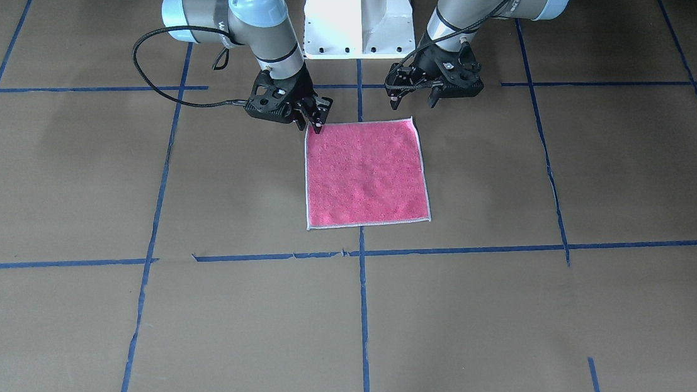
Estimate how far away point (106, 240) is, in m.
0.820
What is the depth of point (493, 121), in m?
0.974
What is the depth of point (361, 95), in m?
0.982
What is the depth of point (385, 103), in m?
0.977
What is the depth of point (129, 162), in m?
0.891
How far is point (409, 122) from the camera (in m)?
0.954
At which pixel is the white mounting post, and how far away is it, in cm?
(347, 14), 100.4 cm
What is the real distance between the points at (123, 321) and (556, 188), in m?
0.868
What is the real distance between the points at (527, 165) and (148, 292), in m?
0.783
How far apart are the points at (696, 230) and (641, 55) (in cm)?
45.9
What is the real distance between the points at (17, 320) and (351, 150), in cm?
66.9
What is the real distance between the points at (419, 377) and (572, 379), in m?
0.265
